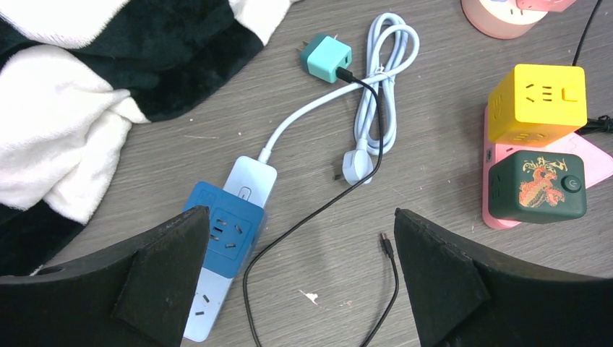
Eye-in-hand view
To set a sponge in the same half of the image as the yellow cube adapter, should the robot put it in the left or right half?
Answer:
Right
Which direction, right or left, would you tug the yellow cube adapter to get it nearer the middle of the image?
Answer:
Left
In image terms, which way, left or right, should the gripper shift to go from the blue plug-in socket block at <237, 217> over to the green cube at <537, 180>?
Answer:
Right
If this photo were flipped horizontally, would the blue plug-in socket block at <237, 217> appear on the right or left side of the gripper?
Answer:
Right
